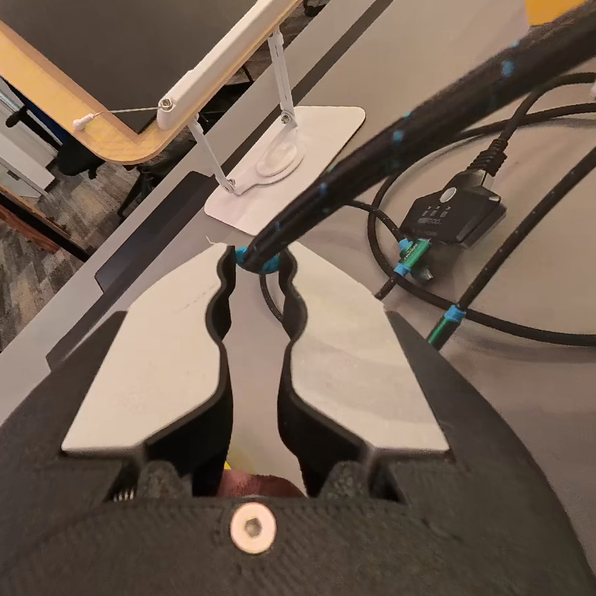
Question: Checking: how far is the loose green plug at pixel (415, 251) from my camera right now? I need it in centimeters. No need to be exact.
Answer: 30 cm

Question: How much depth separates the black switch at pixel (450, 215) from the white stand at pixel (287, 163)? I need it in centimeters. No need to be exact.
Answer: 20 cm

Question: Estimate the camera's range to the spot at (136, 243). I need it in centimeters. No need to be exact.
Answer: 58 cm

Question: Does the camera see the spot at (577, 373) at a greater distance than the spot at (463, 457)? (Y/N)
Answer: Y

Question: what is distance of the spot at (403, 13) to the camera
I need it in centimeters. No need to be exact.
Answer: 56 cm

